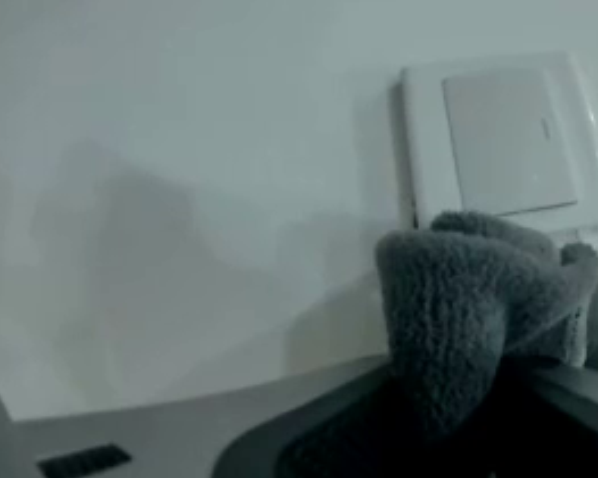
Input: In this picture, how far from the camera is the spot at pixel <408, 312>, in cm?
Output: 8
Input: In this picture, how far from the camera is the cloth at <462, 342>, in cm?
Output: 8
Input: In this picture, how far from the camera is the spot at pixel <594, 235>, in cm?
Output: 8
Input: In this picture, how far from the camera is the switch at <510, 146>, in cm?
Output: 10
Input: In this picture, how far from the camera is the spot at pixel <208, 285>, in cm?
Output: 14
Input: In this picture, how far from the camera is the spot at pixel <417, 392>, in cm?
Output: 8
